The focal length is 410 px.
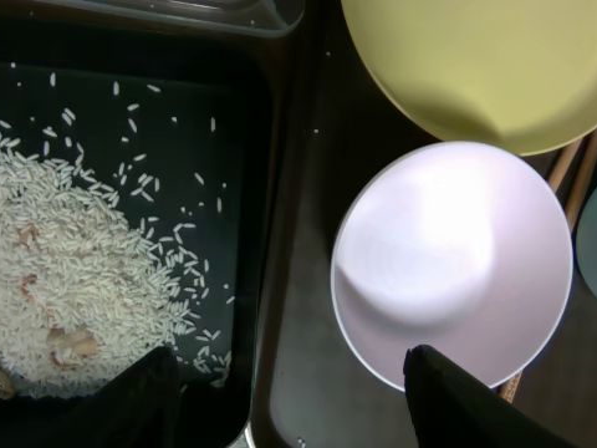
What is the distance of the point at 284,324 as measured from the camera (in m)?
0.224

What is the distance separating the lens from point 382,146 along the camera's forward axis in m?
0.225

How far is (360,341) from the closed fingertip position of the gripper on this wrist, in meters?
0.113

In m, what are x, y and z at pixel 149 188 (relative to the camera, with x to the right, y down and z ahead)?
(-0.077, -0.018, 0.206)

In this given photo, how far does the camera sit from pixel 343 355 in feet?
0.760

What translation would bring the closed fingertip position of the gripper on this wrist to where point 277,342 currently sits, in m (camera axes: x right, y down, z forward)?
(-0.008, 0.032, 0.129)

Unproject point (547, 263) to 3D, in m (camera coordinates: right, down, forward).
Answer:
(0.126, 0.020, 0.205)

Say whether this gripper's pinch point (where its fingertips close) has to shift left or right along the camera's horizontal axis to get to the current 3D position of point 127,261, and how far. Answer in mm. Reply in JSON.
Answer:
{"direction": "left", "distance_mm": 85}

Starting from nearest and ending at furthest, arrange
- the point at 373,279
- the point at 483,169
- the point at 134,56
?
the point at 134,56 < the point at 483,169 < the point at 373,279

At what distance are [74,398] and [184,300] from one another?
7.7 centimetres

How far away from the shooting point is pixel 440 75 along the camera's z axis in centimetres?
22.7

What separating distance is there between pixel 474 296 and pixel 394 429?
0.303ft

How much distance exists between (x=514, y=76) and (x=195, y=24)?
0.179m

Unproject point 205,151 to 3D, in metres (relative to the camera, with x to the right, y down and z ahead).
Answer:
(-0.048, -0.038, 0.209)

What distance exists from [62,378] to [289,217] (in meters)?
0.145

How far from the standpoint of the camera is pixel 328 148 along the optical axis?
8.67 inches

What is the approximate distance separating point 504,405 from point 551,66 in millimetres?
239

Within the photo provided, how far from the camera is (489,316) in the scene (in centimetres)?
22.6

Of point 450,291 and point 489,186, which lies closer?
point 489,186

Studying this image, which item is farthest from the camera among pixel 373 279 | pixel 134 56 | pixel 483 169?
pixel 373 279

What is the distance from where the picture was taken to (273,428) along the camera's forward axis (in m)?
0.228

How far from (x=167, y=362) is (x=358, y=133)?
6.61 inches

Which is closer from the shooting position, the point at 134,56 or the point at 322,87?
the point at 134,56

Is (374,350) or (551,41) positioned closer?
(374,350)

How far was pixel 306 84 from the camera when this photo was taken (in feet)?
0.705

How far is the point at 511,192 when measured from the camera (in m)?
0.205

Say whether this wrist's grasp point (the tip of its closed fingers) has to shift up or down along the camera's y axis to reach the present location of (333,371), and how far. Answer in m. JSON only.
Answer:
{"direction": "down", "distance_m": 0.050}
